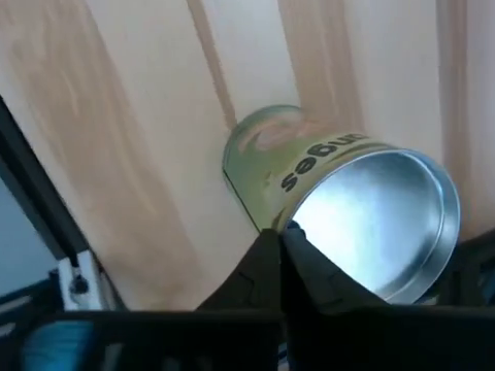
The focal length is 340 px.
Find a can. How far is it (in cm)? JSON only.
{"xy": [362, 190], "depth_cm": 12.5}
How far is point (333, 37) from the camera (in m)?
0.169
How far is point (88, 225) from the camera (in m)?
0.170
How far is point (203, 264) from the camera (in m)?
0.188
